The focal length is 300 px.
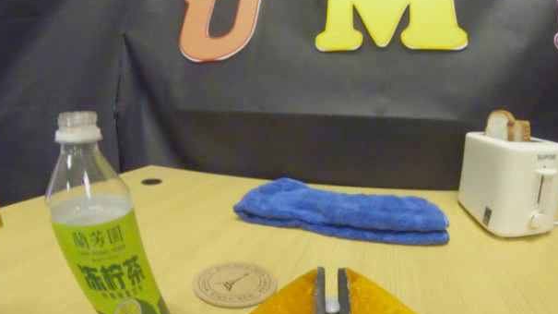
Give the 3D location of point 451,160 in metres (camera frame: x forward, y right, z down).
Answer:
(0.576, 0.381, 0.012)

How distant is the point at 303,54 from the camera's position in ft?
2.29

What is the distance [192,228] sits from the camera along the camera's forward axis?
466mm

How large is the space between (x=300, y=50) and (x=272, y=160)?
0.33 metres

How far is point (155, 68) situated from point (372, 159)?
78.4 cm

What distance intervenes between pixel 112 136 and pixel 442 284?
1135 millimetres

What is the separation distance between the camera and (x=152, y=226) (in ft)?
1.52

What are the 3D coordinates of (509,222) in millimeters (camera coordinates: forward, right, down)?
(328, 333, 118)

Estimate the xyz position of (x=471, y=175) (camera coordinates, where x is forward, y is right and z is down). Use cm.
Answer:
(46.3, 35.4, 4.3)

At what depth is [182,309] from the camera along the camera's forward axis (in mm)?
254

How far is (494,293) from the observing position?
0.23 m

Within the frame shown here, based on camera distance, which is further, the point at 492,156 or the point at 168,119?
the point at 168,119

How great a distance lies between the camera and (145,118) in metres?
0.98

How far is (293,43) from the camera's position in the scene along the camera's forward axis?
710 mm

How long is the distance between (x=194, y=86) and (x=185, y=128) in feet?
0.49

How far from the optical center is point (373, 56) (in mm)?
623

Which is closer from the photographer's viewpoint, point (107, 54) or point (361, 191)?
point (361, 191)

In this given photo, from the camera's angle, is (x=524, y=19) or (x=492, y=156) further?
(x=524, y=19)

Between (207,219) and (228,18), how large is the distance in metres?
0.67

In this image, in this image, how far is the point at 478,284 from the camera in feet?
0.82

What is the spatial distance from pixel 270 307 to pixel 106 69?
1.16 meters
